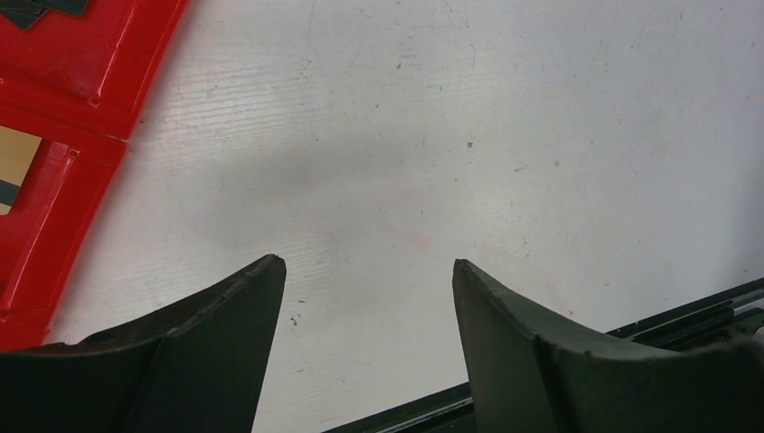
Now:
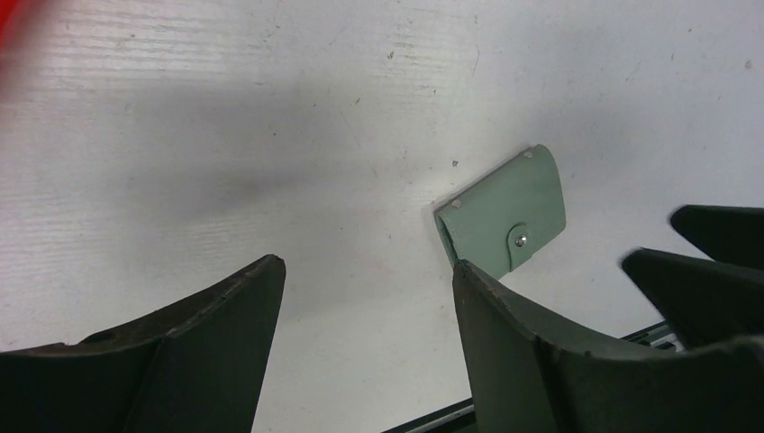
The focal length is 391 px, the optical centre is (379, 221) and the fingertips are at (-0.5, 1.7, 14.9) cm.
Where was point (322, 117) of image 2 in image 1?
[352, 122]
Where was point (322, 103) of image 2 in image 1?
[350, 111]
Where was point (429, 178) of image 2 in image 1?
[448, 159]
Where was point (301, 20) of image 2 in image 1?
[326, 53]
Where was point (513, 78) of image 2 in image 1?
[510, 66]
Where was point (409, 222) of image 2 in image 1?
[437, 198]
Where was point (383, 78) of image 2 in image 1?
[395, 84]
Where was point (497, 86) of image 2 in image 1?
[497, 74]
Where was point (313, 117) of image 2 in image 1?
[344, 123]
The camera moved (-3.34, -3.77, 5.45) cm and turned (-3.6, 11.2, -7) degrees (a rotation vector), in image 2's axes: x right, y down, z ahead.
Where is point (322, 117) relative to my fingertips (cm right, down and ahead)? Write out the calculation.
In image 1: (352, 122)
Lens distortion: small
Corrected for the turn = (352, 122) rotated by (3.6, -11.2, 7) degrees = (287, 84)
Disparity in x = 287 - 322 = -35 px
Pixels from centre = 287 - 379 = -92 px
Depth = (focal length · move right - pixels from centre · move ahead) / disparity = (391 · (-3.34) - (-92) · 5.45) / (-35) = (-1305.94 - (-501.4)) / (-35) = -804.54 / (-35) = 23.0 cm
Right of the camera = (x - centre x) · depth / focal length = (322 - 379) · 23.0 / 391 = -3.4 cm
Down from the camera = (y - centre y) · depth / focal length = (117 - 221) · 23.0 / 391 = -6.1 cm
Offset = (right, down, depth) - fingertips = (-3.4, -6.1, 23.0) - (-0.5, 1.7, 14.9) = (-2.9, -7.8, 8.1) cm
Between the fingers? no
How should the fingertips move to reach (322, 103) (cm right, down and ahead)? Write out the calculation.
In image 1: (350, 111)
Lens distortion: small
Corrected for the turn = (350, 111) rotated by (3.6, -11.2, 7) degrees = (286, 72)
Disparity in x = 286 - 322 = -36 px
Pixels from centre = 286 - 379 = -93 px
Depth = (focal length · move right - pixels from centre · move ahead) / disparity = (391 · (-3.34) - (-93) · 5.45) / (-36) = (-1305.94 - (-506.85)) / (-36) = -799.09 / (-36) = 22.2 cm
Right of the camera = (x - centre x) · depth / focal length = (322 - 379) · 22.2 / 391 = -3.2 cm
Down from the camera = (y - centre y) · depth / focal length = (103 - 221) · 22.2 / 391 = -6.7 cm
Offset = (right, down, depth) - fingertips = (-3.2, -6.7, 22.2) - (-0.5, 1.7, 14.9) = (-2.7, -8.4, 7.3) cm
Between the fingers? no
